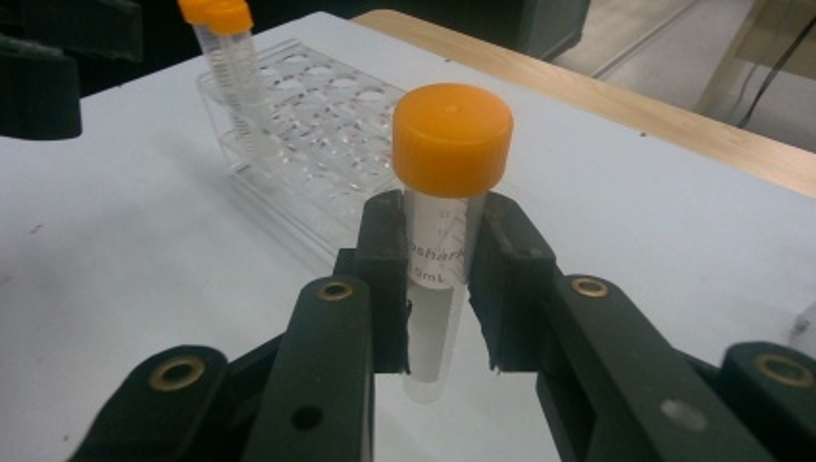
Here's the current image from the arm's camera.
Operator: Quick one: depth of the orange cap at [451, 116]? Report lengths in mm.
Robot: 62 mm
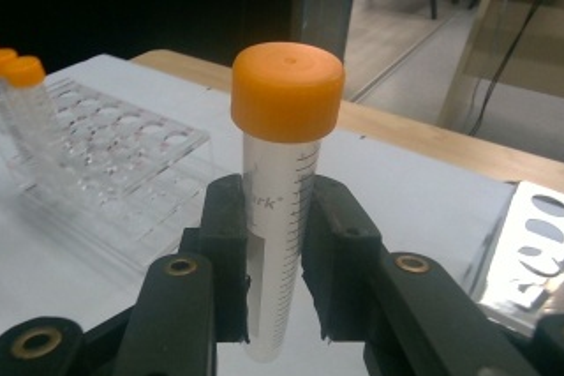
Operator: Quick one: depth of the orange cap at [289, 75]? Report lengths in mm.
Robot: 59 mm
